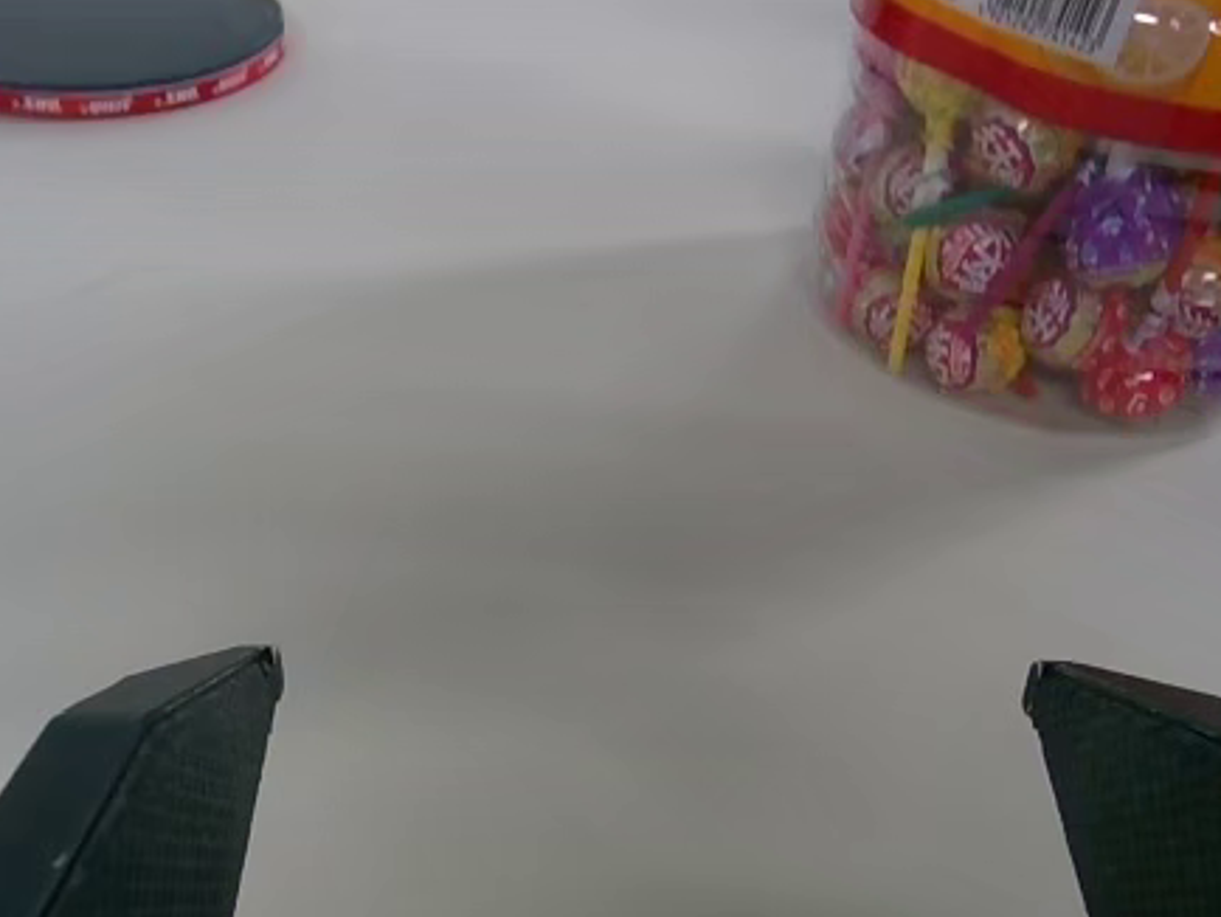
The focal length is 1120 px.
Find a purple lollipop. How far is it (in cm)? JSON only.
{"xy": [1123, 226], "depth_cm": 23.4}
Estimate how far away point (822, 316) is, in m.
0.290
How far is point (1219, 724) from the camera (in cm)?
7.6
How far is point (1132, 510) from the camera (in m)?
0.245
